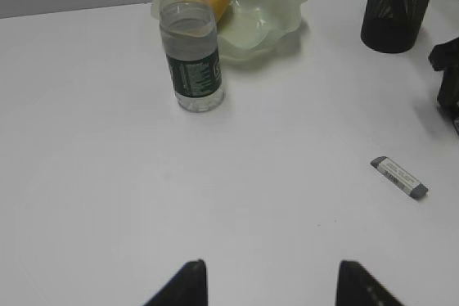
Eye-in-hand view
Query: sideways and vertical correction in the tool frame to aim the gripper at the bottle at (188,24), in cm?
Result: 7.9 cm to the left, 7.4 cm up
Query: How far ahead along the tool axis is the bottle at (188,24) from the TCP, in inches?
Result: 13.3 in
